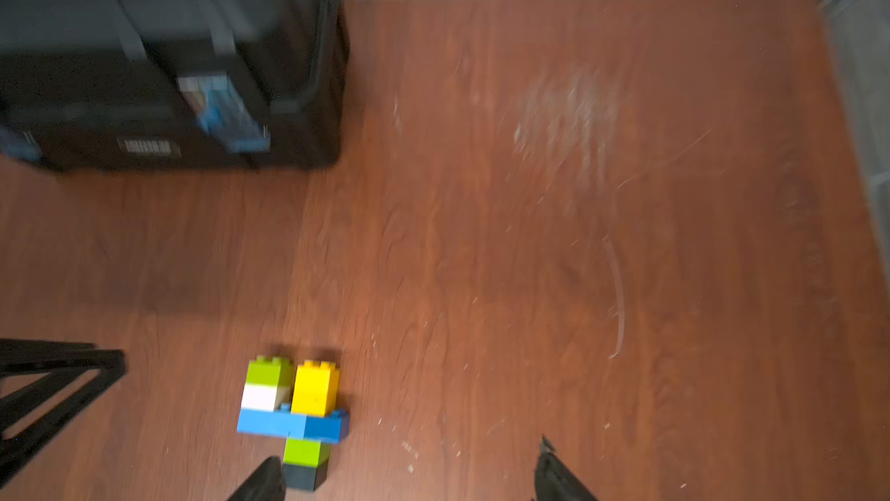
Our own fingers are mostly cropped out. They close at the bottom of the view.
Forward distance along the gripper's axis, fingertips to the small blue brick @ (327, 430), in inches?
About 6 in.
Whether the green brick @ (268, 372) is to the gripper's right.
No.
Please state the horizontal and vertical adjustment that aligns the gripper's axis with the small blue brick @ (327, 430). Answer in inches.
3 in left; 6 in down.
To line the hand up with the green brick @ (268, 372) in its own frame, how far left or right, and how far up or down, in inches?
5 in left; 4 in down.
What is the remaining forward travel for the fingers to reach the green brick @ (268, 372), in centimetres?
About 18 cm.
